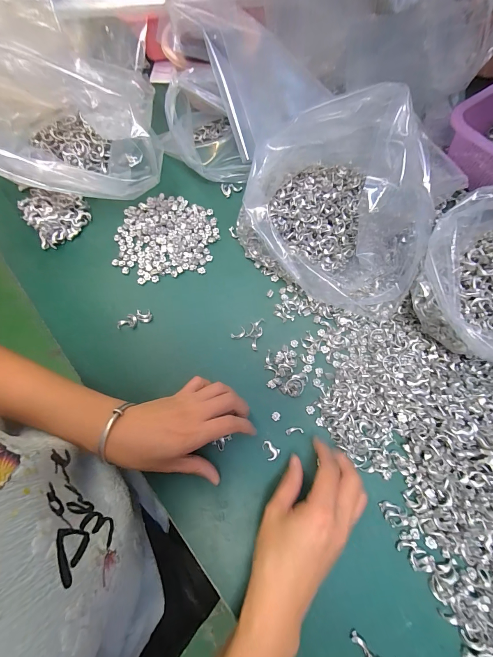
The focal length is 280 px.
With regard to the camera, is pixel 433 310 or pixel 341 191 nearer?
pixel 433 310

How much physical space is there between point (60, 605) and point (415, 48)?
665 millimetres

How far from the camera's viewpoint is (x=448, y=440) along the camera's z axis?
11.16 inches

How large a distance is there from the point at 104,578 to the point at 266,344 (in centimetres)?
24.6

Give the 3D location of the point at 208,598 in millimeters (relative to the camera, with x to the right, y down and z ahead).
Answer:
(-51, 356, 374)

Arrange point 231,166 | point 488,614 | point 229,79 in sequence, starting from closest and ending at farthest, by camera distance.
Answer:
point 488,614
point 229,79
point 231,166

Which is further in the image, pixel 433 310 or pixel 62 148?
pixel 62 148

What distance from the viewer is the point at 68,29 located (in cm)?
45.1

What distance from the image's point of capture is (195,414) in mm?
268

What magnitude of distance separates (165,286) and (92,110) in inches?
8.94

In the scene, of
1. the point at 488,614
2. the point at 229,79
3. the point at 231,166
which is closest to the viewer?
the point at 488,614

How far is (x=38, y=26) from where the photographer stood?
449 millimetres

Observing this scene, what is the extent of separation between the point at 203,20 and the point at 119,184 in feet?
0.72

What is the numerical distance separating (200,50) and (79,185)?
23.8cm

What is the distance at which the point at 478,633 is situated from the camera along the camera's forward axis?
24.7cm

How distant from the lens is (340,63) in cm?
43.2

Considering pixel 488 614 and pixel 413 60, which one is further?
pixel 413 60

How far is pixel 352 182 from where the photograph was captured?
0.35m

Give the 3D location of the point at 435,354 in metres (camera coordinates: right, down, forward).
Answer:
(0.219, 0.031, 0.328)

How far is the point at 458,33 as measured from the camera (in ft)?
1.17

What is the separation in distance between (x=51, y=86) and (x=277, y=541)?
0.53 metres

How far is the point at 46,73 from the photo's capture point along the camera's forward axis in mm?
318

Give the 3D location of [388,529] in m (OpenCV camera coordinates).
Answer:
(0.139, 0.197, 0.277)
